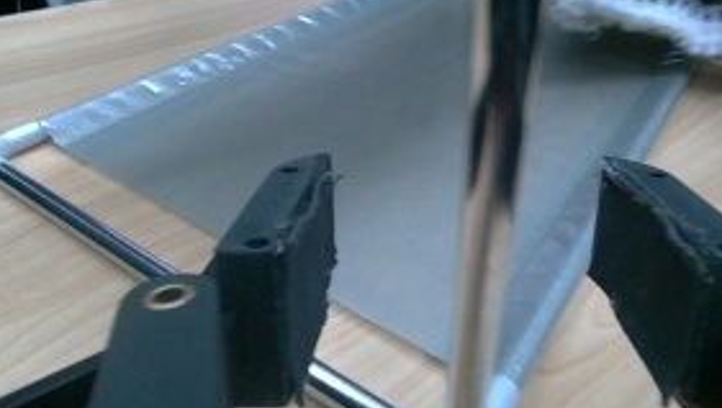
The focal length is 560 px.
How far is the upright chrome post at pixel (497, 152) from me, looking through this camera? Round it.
0.10m
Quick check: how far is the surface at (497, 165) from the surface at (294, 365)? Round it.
0.05m
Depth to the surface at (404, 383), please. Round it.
0.18m
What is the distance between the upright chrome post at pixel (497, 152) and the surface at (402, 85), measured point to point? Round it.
0.25m
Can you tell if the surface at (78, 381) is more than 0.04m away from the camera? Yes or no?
yes
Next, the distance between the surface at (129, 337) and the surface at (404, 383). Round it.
0.13m
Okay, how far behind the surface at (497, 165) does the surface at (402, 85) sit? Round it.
0.24m
